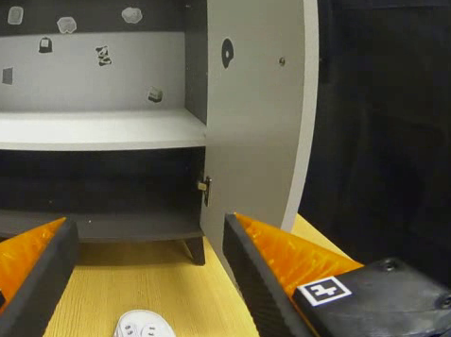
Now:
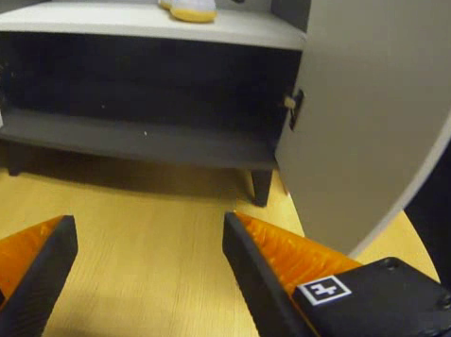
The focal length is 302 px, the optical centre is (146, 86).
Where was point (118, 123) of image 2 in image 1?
[65, 214]
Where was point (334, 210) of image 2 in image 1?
hidden
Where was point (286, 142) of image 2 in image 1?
[205, 215]
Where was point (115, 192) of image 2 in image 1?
[73, 270]
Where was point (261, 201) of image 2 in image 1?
[200, 260]
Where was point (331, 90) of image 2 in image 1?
[227, 177]
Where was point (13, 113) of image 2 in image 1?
out of view
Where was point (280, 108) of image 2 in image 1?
[195, 191]
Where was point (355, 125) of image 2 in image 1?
[244, 204]
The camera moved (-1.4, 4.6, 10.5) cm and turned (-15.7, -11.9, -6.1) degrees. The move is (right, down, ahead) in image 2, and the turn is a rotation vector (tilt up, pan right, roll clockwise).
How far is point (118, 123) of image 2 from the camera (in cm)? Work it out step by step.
Match in image 1: (65, 214)
Lens distortion: too large to triangulate
Depth ≈ 50.4 cm
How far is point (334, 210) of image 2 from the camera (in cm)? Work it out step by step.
Match in image 1: hidden, so can't triangulate
Depth ≈ 22.3 cm
